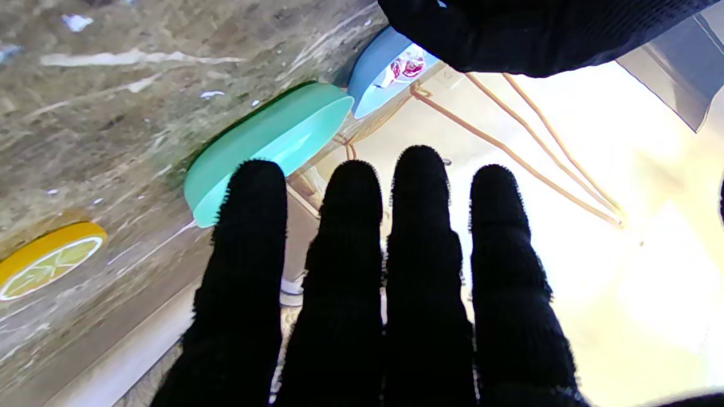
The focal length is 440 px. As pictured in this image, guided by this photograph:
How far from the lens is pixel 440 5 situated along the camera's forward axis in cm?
19.1

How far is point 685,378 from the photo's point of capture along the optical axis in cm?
74.0

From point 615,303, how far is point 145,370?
726mm

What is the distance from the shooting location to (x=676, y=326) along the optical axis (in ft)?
2.504

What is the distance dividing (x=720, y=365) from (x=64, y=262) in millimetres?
1002

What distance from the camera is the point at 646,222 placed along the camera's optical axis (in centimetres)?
80.6

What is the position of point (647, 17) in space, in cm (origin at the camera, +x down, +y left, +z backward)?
(-7.5, -11.5, -15.9)

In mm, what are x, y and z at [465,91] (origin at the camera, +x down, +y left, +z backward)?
(-206, -191, -775)

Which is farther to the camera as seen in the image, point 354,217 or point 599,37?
point 599,37

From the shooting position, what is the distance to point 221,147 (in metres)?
0.256

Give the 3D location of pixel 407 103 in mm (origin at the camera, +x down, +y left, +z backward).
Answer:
(-179, -81, -756)

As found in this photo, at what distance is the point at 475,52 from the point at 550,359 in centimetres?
15.0

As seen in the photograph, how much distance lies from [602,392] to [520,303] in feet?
2.521

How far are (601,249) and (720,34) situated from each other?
2.251ft

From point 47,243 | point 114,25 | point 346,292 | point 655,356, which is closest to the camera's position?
point 346,292

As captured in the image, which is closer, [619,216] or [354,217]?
[354,217]

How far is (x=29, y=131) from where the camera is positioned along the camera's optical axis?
0.147 metres

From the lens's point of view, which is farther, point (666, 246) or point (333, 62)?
point (666, 246)

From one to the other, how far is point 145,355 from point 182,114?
386mm

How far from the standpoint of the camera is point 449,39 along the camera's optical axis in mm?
193

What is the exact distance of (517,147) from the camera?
77.6 cm

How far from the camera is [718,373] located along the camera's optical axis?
2.478 ft

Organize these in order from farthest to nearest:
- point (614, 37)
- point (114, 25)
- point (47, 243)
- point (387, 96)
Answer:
1. point (387, 96)
2. point (47, 243)
3. point (614, 37)
4. point (114, 25)
